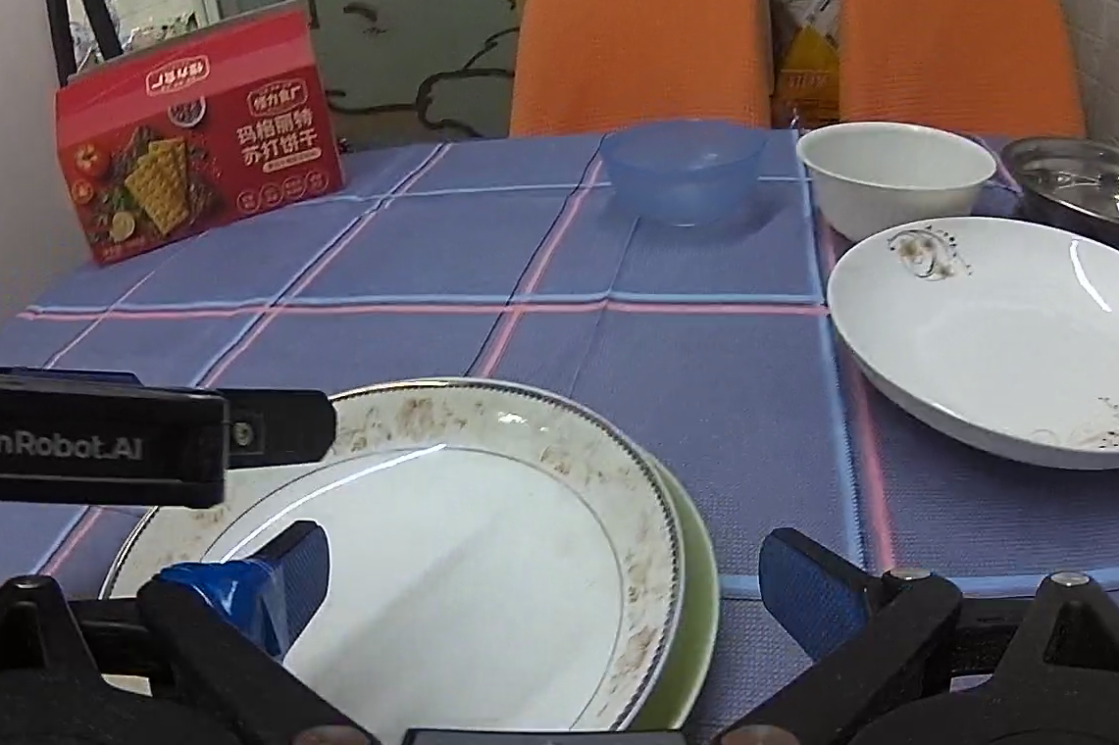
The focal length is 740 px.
[request] please estimate depth for the red carton
Answer in a sentence.
[reply] By my estimate, the red carton is 50.8 cm from the camera.
[request] Would a 3.7 cm slot accommodate the blue bowl widthwise?
[reply] no
[request] what is distance of the blue bowl to the camera
Answer in a sentence.
[reply] The camera sees the blue bowl at a depth of 39.2 cm.
